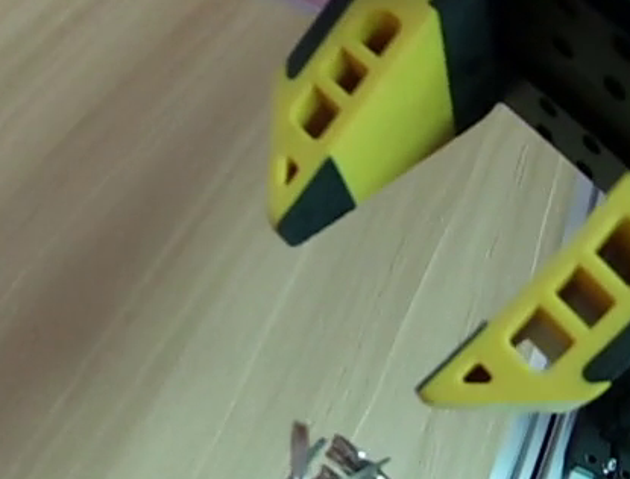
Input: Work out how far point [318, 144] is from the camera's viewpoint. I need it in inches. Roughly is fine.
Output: Around 6 in.
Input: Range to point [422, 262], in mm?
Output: Around 507 mm.
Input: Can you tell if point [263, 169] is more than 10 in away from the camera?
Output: Yep.
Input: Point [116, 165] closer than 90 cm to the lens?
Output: Yep.
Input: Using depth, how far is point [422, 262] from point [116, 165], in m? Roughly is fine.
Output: Around 0.26 m.
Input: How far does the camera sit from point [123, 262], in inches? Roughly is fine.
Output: Around 18 in.
